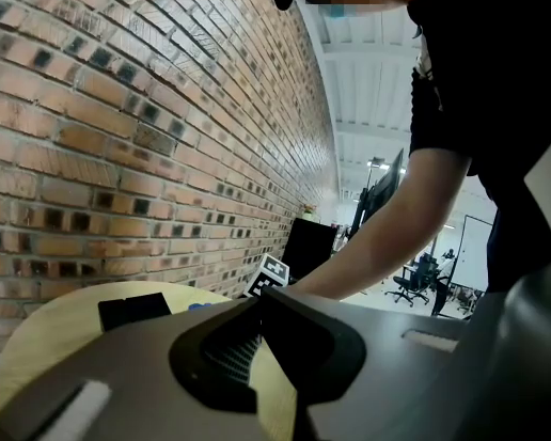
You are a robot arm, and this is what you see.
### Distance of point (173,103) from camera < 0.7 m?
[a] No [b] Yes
b

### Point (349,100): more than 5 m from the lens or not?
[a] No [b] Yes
a

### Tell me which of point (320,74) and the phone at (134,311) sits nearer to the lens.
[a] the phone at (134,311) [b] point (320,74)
a

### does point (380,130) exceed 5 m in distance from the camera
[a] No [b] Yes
a

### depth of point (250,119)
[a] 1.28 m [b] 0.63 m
b

